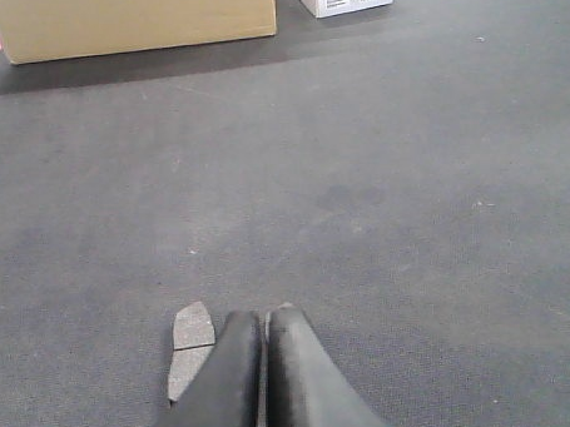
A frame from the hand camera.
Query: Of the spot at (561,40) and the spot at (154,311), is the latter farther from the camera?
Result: no
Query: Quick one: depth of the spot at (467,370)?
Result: 0.449 m
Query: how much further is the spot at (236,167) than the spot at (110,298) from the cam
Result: 0.159 m
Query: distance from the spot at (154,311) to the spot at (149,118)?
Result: 0.378 m
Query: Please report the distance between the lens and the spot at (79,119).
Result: 0.848 m
